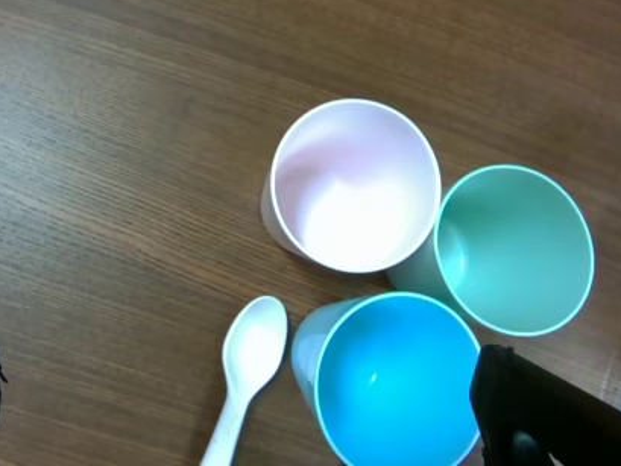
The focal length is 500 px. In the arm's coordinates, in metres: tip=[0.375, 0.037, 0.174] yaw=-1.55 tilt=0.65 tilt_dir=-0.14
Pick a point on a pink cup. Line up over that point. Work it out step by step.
Pink cup: at (351, 193)
Going straight down, the gripper lands at: (198, 312)
Offset right in the picture ≈ 0.087 m
Offset up in the picture ≈ 0.068 m
Picture right, in the arm's axes = (cos(yaw), sin(yaw)) = (cos(-1.55), sin(-1.55)) = (0.021, -1.000)
Picture up, in the arm's axes = (-sin(yaw), cos(yaw)) = (1.000, 0.021)
Move = offset right · picture right + offset up · picture up = 0.087 · (0.021, -1.000) + 0.068 · (1.000, 0.021) = (0.070, -0.086) m
Target = tip + move = (0.375, 0.037) + (0.070, -0.086) = (0.445, -0.049) m
Length of the move = √(0.070² + (-0.086)²) = 0.111 m
Already lined up (within 0.02 m)? 0.111 ≥ 0.02, so no
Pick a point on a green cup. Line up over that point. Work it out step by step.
Green cup: at (503, 261)
Going straight down, the gripper lands at: (198, 312)
Offset right in the picture ≈ 0.162 m
Offset up in the picture ≈ 0.028 m
Picture right, in the arm's axes = (cos(yaw), sin(yaw)) = (cos(-1.55), sin(-1.55)) = (0.021, -1.000)
Picture up, in the arm's axes = (-sin(yaw), cos(yaw)) = (1.000, 0.021)
Move = offset right · picture right + offset up · picture up = 0.162 · (0.021, -1.000) + 0.028 · (1.000, 0.021) = (0.031, -0.161) m
Target = tip + move = (0.375, 0.037) + (0.031, -0.161) = (0.406, -0.124) m
Length of the move = √(0.031² + (-0.161)²) = 0.164 m
Already lined up (within 0.02 m)? 0.164 ≥ 0.02, so no
